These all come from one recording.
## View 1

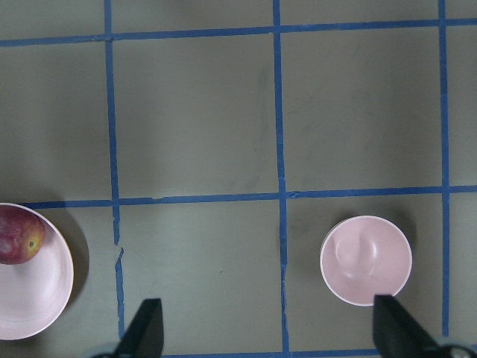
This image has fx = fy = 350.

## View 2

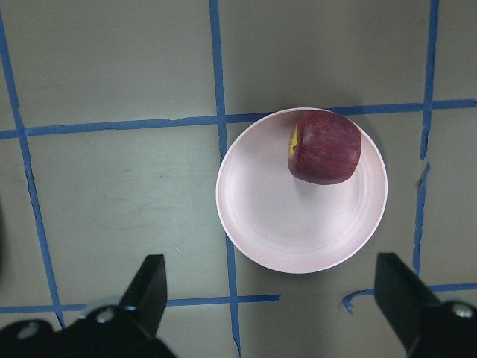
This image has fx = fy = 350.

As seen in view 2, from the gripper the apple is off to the right.
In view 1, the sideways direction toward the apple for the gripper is left.
